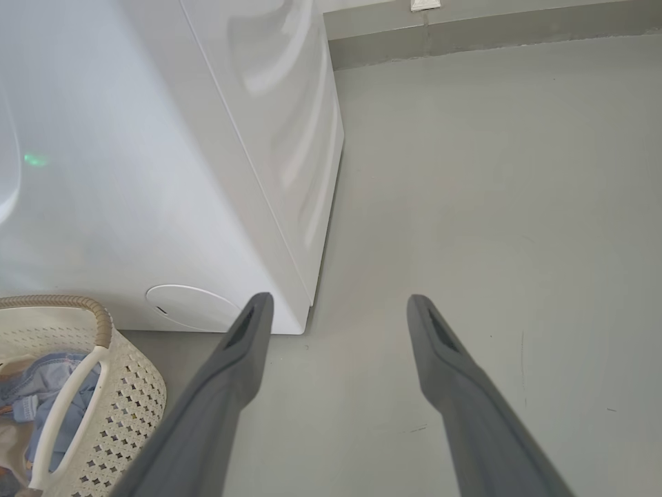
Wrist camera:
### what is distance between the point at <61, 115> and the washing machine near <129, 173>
~4.5 cm

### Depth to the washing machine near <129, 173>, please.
~21.0 cm

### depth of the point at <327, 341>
~38.1 cm

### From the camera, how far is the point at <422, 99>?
~66.5 cm

